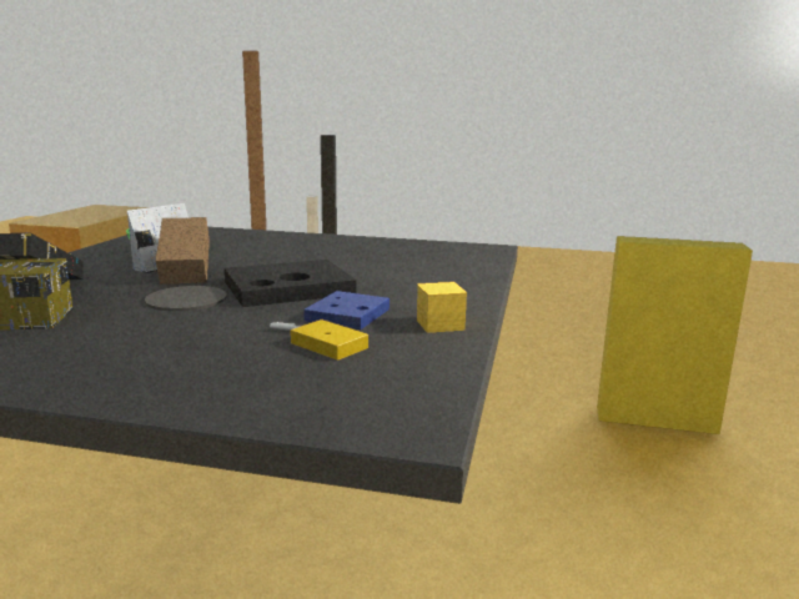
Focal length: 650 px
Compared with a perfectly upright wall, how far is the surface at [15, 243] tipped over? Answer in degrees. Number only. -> 24
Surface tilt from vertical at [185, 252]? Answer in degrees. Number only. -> 63
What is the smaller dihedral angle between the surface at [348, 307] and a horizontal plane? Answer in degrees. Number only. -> 0
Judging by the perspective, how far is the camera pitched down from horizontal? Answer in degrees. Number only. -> 17
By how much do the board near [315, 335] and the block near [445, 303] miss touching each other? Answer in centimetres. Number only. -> 8.0
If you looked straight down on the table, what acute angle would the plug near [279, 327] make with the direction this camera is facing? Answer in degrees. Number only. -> 75
